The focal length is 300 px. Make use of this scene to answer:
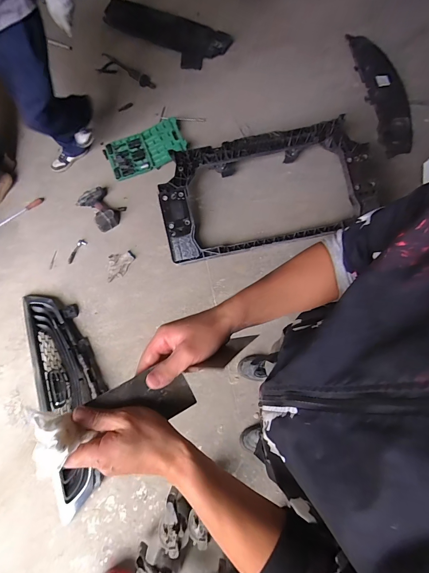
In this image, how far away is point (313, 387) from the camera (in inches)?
12.20

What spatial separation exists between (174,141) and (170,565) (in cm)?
202.2

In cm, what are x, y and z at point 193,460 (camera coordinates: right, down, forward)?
(-2.2, 18.4, 31.3)

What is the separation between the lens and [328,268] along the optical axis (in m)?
0.406

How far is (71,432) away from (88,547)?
127.8cm

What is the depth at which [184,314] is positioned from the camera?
4.974 ft

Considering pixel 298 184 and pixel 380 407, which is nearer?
pixel 380 407

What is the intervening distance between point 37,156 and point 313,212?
5.428ft

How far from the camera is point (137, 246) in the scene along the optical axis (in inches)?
63.90

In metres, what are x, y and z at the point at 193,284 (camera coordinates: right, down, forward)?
(-0.112, -0.012, 1.542)

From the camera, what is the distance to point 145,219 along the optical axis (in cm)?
171.7

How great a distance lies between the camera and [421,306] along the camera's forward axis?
22.7 centimetres

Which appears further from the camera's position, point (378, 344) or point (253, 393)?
point (253, 393)

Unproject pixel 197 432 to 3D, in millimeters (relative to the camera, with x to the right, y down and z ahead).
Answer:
(-77, 643, 1302)

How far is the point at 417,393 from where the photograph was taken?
0.703 ft

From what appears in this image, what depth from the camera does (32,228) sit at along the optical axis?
1.674m

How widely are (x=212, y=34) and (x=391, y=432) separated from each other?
271.2 cm

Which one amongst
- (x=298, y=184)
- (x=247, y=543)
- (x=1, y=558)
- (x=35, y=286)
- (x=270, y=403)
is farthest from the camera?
(x=298, y=184)

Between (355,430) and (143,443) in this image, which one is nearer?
(355,430)

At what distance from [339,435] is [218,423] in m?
1.137

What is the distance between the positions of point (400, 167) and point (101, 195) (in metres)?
1.657

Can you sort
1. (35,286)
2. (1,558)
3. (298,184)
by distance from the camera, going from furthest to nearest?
(298,184)
(35,286)
(1,558)

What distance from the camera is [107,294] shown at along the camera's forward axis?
1.534 m
